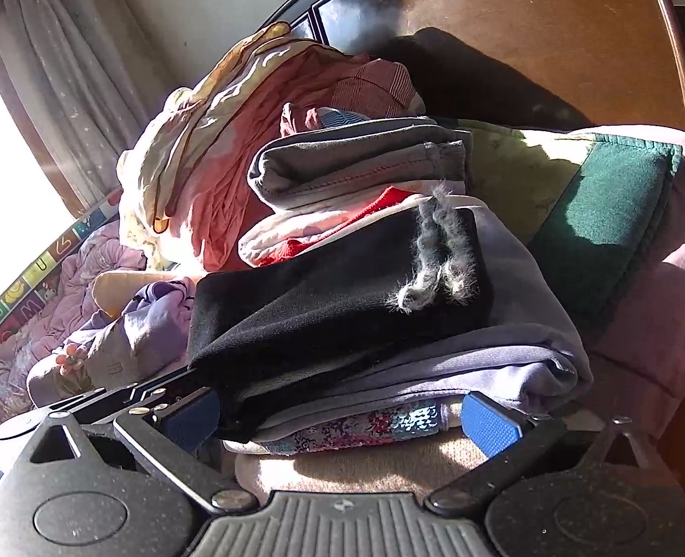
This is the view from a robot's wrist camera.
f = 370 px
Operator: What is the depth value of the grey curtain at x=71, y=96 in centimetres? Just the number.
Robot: 124.6
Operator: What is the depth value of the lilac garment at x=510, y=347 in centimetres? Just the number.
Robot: 15.8
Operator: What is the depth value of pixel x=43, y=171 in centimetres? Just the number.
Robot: 129.4
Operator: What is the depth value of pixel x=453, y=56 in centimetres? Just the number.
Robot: 56.0
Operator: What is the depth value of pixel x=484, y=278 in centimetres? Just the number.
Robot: 18.2
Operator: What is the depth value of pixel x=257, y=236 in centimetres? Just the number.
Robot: 39.6
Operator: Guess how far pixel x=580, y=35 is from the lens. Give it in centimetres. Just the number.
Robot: 37.3
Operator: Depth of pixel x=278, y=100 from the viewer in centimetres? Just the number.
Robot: 57.4
